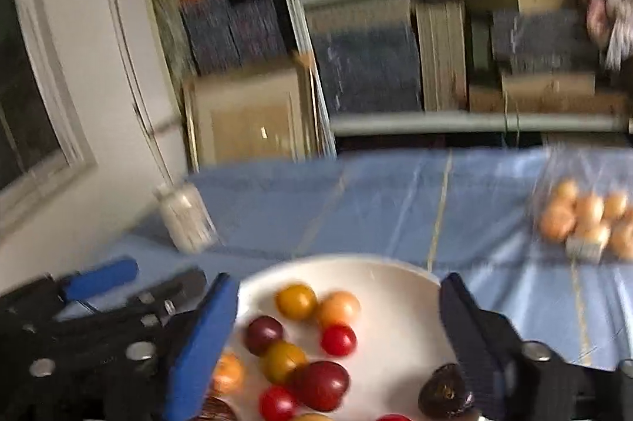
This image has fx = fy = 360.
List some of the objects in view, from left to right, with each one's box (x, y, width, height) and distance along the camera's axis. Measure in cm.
1. white cylindrical container: [156, 182, 61, 71]; 44.2 cm
2. wooden picture frame: [184, 59, 131, 110]; 136.9 cm
3. red cherry tomato: [320, 325, 37, 32]; 26.6 cm
4. dark wrinkled date: [418, 363, 56, 57]; 19.7 cm

